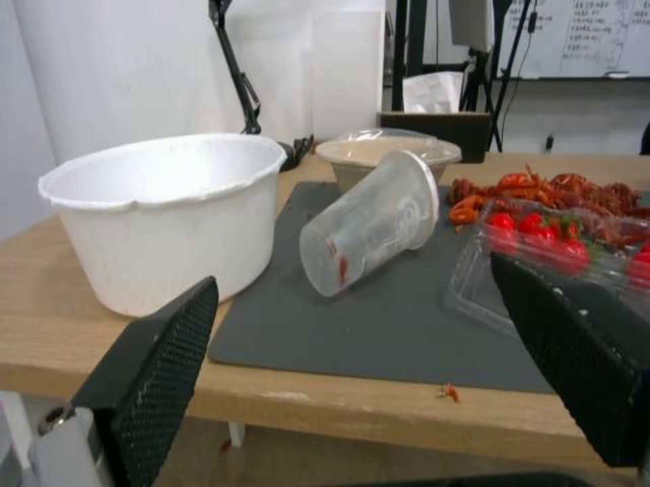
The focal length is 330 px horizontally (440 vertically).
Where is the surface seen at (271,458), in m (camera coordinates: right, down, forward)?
(-0.176, 0.538, 1.105)

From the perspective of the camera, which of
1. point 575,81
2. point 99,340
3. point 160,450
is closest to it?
point 160,450

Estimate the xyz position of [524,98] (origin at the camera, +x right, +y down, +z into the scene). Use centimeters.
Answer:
(154.4, -85.3, 250.1)

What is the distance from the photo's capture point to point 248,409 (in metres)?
0.221

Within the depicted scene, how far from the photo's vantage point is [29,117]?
2.742ft

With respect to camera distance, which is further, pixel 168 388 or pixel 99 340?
pixel 99 340

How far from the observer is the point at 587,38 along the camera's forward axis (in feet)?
7.173

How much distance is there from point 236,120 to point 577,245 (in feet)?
2.373

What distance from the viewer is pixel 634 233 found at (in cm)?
35.0

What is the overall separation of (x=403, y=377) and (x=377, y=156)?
1.109 ft

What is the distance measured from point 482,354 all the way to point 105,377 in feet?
0.791

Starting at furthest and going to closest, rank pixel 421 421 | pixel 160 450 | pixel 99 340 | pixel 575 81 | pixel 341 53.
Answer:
pixel 575 81 > pixel 341 53 > pixel 99 340 > pixel 421 421 > pixel 160 450

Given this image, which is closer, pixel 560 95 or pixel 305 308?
pixel 305 308

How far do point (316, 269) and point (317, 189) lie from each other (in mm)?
282

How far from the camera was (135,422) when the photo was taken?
0.071m

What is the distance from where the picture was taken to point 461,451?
0.659 ft

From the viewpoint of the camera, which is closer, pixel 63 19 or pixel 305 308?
pixel 305 308

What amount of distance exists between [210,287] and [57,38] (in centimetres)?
103.5

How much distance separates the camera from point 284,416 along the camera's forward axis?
218 millimetres

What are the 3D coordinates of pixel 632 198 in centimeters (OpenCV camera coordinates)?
(42.4, -4.9, 44.6)

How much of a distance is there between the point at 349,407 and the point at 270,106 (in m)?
0.692

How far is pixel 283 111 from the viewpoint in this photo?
79.8 cm

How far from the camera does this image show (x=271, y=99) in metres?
0.793
